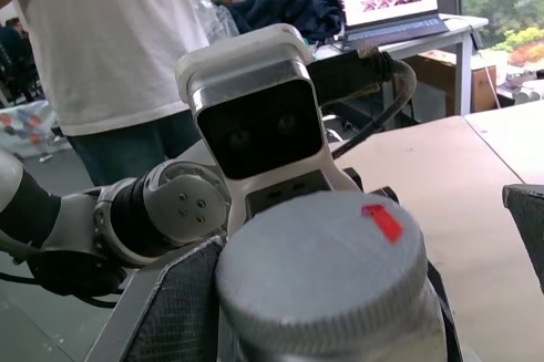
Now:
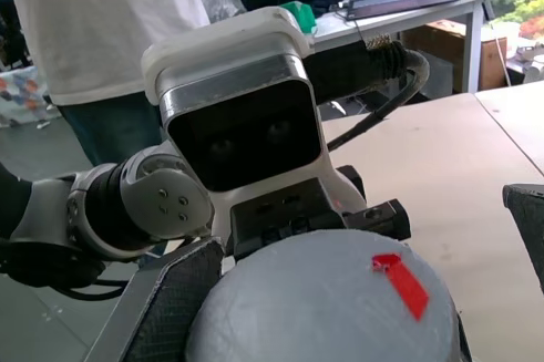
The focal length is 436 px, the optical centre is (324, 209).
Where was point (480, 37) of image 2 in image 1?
[470, 65]
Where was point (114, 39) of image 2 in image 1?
[123, 72]
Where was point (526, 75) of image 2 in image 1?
[516, 101]
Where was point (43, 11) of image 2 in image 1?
[57, 48]
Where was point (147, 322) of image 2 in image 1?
on the gripper
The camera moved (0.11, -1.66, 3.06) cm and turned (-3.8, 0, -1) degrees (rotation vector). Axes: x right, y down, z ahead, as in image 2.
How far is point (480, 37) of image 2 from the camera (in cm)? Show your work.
Same point in image 1: (470, 65)
Lens distortion: small
Without the rotation = (470, 65) rotated by (3.8, 0, 1) degrees = (476, 35)
Parallax in x = 476 - 480 = -4 px, too small to triangulate
Depth: about 130.2 cm
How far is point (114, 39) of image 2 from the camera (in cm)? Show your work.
Same point in image 1: (123, 72)
Lens distortion: small
Without the rotation = (123, 72) rotated by (3.8, 0, 1) degrees = (121, 36)
Parallax in x = 121 - 114 = 7 px, too small to triangulate
Depth: about 90.8 cm
